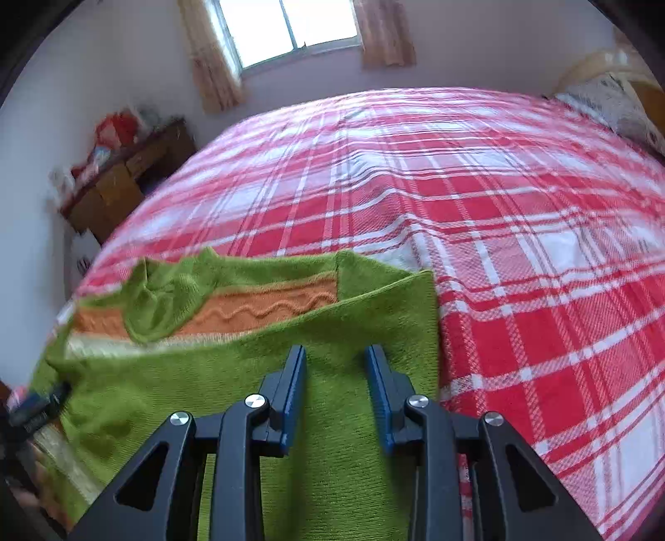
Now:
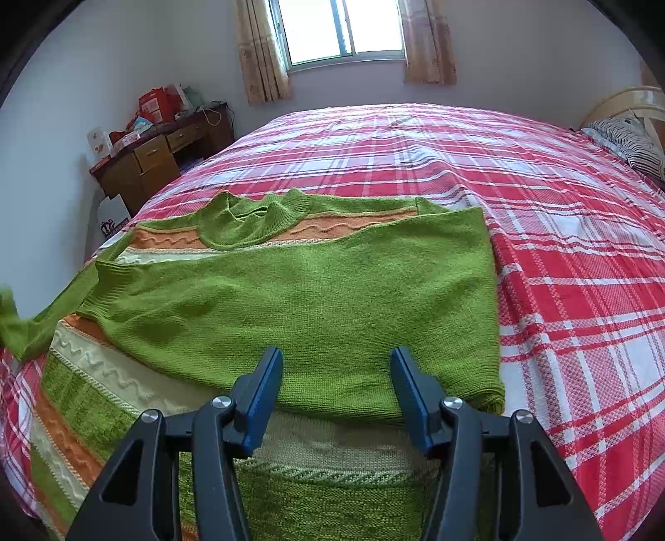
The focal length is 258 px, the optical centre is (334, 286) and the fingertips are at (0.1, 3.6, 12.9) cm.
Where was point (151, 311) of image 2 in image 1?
[92, 424]
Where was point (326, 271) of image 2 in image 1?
[220, 393]
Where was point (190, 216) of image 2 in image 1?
[120, 288]
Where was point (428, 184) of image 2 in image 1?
[366, 215]
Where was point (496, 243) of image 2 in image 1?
[447, 335]
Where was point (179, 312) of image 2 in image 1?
[110, 430]
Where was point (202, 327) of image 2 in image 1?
[126, 448]
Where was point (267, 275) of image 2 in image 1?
[168, 392]
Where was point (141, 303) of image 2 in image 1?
[86, 408]
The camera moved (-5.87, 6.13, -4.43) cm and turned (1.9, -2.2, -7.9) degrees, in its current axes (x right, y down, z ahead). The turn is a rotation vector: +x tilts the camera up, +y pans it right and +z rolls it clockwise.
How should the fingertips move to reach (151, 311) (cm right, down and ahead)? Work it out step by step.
In image 1: (92, 424)
Lens distortion: too large to triangulate
Depth by eye ≈ 15.2 cm
Right of the camera ≈ -13.3 cm
Down from the camera ≈ 1.8 cm
Offset = (right, down, depth) − fingertips = (-13.3, 1.8, 15.2) − (0.1, 3.6, 12.9) = (-13.4, -1.8, 2.3) cm
Would closing now pinch that exact spot? no
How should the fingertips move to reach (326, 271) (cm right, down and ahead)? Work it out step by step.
In image 1: (220, 393)
Lens distortion: too large to triangulate
Depth by eye ≈ 15.8 cm
Right of the camera = (x − centre x) × depth ÷ focal length = (326 − 334) × 15.8 ÷ 258 = -0.5 cm
Down from the camera = (y − centre y) × depth ÷ focal length = (271 − 286) × 15.8 ÷ 258 = -0.9 cm
Offset = (right, down, depth) − fingertips = (-0.5, -0.9, 15.8) − (0.1, 3.6, 12.9) = (-0.6, -4.5, 2.9) cm
Would closing now pinch that exact spot? no
